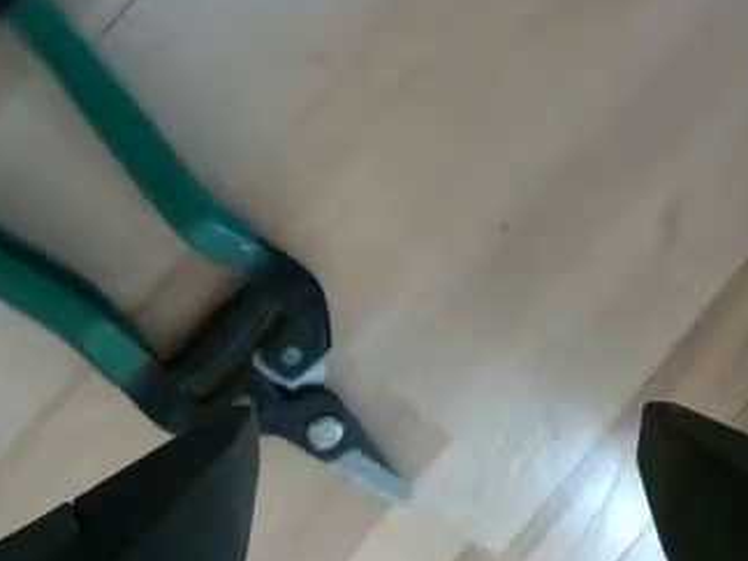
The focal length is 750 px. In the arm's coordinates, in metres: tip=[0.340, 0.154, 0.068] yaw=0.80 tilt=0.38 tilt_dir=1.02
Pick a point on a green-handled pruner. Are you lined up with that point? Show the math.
Green-handled pruner: at (45, 297)
Going straight down, the gripper lands at: (331, 316)
Gap right in the picture: about -0.059 m
Gap up in the picture: about 0.011 m
Picture right, in the arm's axes = (cos(yaw), sin(yaw)) = (cos(0.80), sin(0.80)) = (0.697, 0.717)
Picture up, in the arm's axes = (-sin(yaw), cos(yaw)) = (-0.717, 0.697)
Move = gap right * picture right + gap up * picture up = -0.059 * (0.697, 0.717) + 0.011 * (-0.717, 0.697) = (-0.049, -0.035) m
Target = tip + move = (0.340, 0.154) + (-0.049, -0.035) = (0.291, 0.119) m
Length of the move = sqrt((-0.049)^2 + (-0.035)^2) = 0.060 m
Lined up (within 0.02 m)? 0.060 >= 0.02, so no
